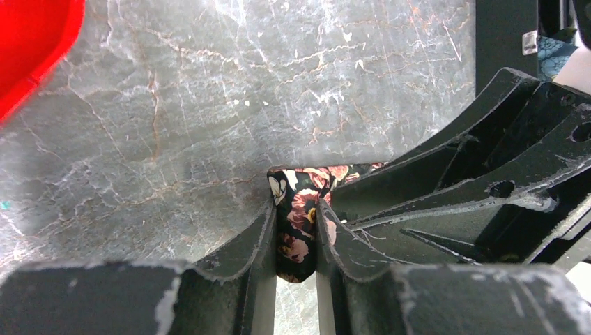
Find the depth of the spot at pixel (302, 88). 8.2 in.
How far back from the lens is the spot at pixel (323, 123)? 8.7 in.
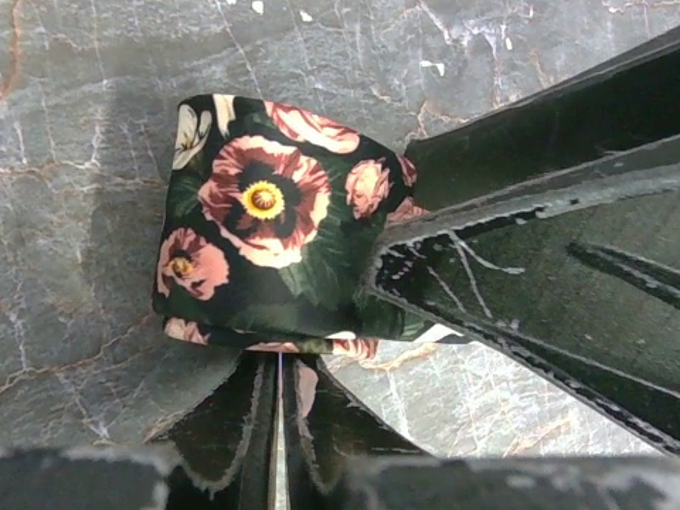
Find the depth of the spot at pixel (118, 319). 5.1 in.
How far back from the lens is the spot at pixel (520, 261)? 4.2 in.
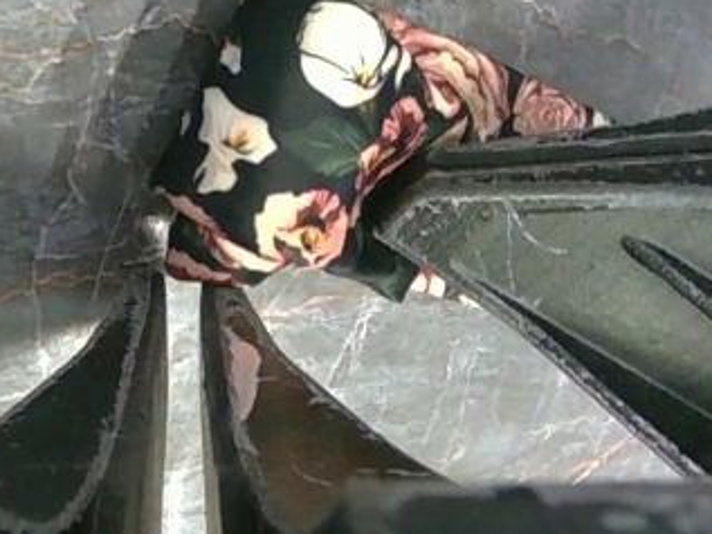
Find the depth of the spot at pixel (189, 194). 5.1 in.
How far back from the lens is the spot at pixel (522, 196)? 5.8 in.
